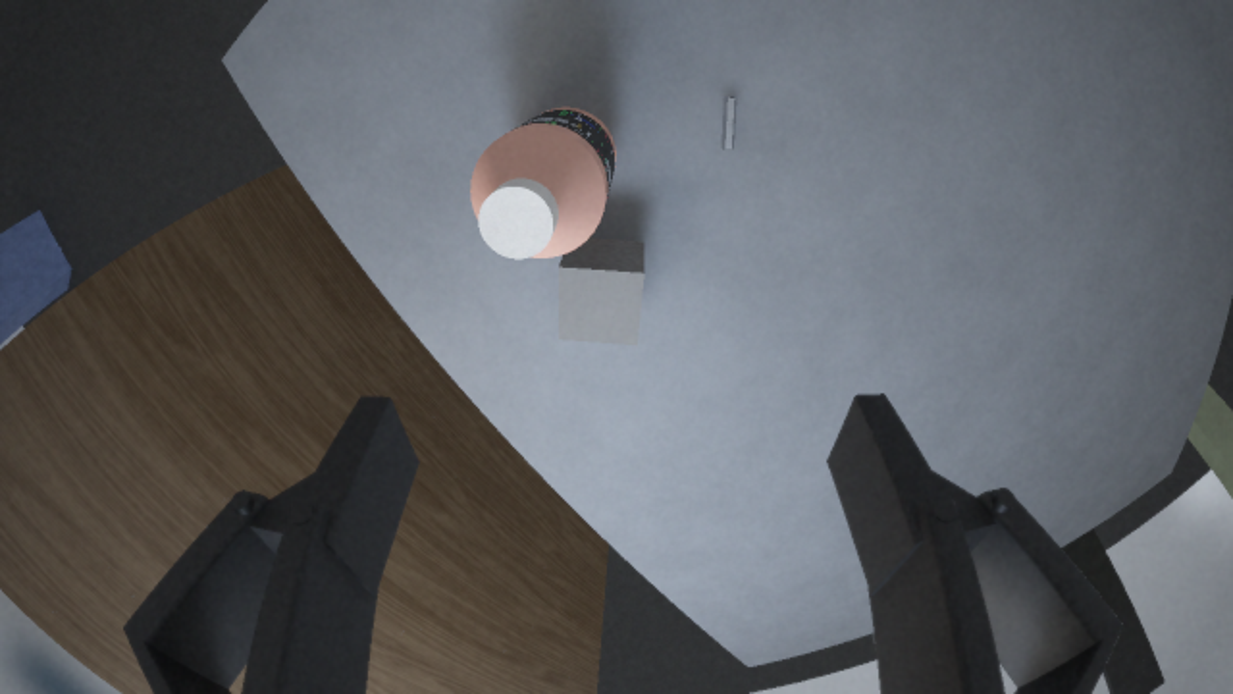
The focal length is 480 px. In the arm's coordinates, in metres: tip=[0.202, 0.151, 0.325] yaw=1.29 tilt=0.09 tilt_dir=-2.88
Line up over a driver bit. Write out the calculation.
Driver bit: pixel (729, 122)
Spot straight below the gripper: (638, 169)
Error right in the image ~ 0.055 m
Error up in the image ~ 0.034 m
Image right, in the arm's axes = (cos(yaw), sin(yaw)) = (cos(1.29), sin(1.29)) = (0.277, 0.961)
Image up, in the arm's axes = (-sin(yaw), cos(yaw)) = (-0.961, 0.277)
Move = error right * image right + error up * image up = 0.055 * (0.277, 0.961) + 0.034 * (-0.961, 0.277) = (-0.017, 0.062) m
Goal = tip + move = (0.202, 0.151) + (-0.017, 0.062) = (0.185, 0.213) m
Length of the move = sqrt((-0.017)**2 + 0.062**2) = 0.064 m
Lined up before the move (within 0.02 m)? 0.064 >= 0.02, so no
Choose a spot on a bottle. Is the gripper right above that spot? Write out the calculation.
Bottle: pixel (544, 184)
Spot straight below the gripper: (638, 169)
Error right in the image ~ -0.037 m
Error up in the image ~ 0.021 m (measured parallel to the ground, though from here the point appears below the landing spot)
Image right, in the arm's axes = (cos(yaw), sin(yaw)) = (cos(1.29), sin(1.29)) = (0.277, 0.961)
Image up, in the arm's axes = (-sin(yaw), cos(yaw)) = (-0.961, 0.277)
Move = error right * image right + error up * image up = -0.037 * (0.277, 0.961) + 0.021 * (-0.961, 0.277) = (-0.030, -0.030) m
Goal = tip + move = (0.202, 0.151) + (-0.030, -0.030) = (0.172, 0.121) m
Length of the move = sqrt((-0.030)**2 + (-0.030)**2) = 0.042 m
Lined up (within 0.02 m)? 0.042 >= 0.02, so no
